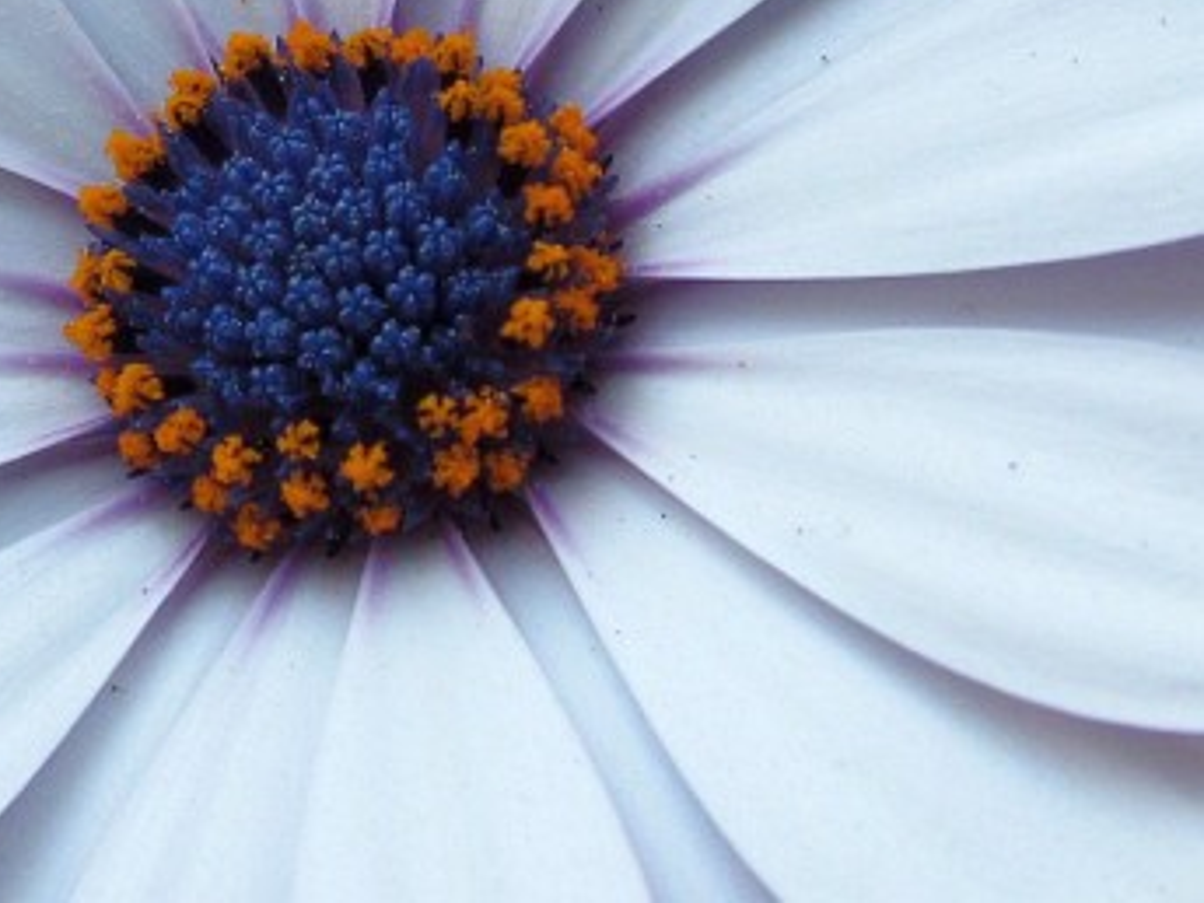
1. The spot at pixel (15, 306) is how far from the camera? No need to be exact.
129mm
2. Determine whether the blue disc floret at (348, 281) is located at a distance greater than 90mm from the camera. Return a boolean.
true
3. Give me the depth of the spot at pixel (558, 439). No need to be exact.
123mm
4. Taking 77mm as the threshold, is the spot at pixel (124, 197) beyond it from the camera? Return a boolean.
true
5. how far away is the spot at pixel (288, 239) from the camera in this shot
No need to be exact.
128mm
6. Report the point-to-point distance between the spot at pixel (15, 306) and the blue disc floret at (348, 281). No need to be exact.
10mm
